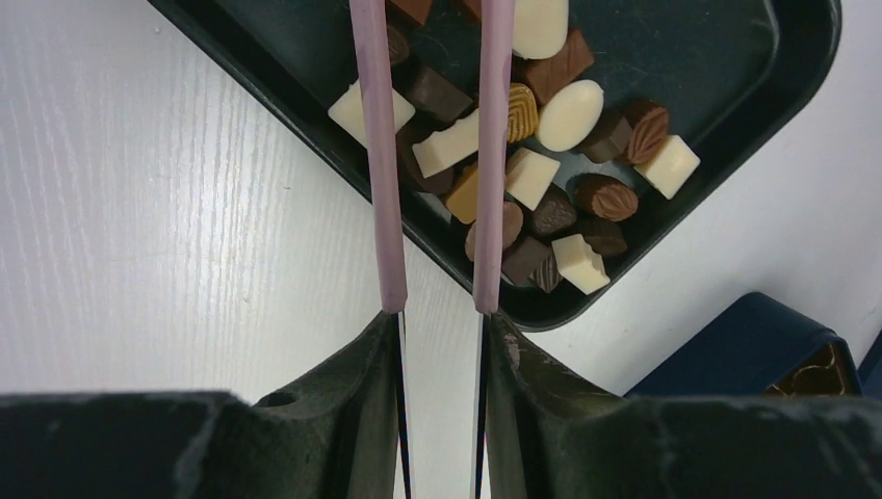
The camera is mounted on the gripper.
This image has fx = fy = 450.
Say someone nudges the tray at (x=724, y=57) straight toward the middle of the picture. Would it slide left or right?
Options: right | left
left
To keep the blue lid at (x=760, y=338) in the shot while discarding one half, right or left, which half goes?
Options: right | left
left
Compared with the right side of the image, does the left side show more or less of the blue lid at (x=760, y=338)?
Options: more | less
less
